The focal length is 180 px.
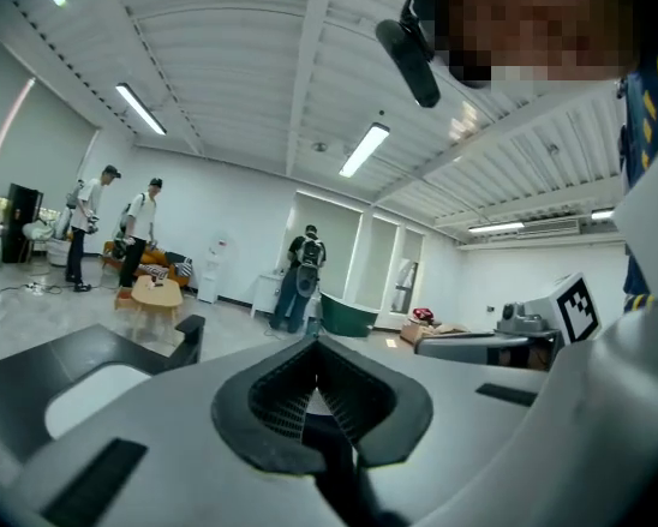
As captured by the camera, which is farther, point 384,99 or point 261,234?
point 261,234

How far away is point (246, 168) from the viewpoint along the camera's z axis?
317.5 centimetres

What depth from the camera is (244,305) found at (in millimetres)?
3296

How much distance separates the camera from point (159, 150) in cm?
251.8

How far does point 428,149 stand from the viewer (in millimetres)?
1996

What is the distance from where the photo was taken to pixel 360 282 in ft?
13.444

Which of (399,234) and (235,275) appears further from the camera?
(399,234)

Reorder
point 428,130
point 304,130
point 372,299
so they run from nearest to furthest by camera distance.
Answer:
1. point 428,130
2. point 304,130
3. point 372,299

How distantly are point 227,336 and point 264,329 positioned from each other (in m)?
0.651

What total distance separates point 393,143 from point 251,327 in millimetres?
3320

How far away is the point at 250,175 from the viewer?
10.526 ft

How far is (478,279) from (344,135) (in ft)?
15.500

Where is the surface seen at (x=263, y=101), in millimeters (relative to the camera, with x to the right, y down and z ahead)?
(-785, -2009, 1659)

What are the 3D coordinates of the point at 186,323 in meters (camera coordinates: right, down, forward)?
(-0.346, 0.155, 0.364)

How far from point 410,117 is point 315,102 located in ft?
3.576

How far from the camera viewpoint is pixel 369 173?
9.893ft

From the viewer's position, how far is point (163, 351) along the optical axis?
125.0cm

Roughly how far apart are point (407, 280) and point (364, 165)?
9.934 feet

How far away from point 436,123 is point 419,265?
137.93 inches

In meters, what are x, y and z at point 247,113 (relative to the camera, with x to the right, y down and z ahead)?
(-1.098, -2.076, 1.880)

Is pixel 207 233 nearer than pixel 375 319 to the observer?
Yes

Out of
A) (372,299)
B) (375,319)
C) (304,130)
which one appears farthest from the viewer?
(372,299)

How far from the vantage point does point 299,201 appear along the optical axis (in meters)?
3.626
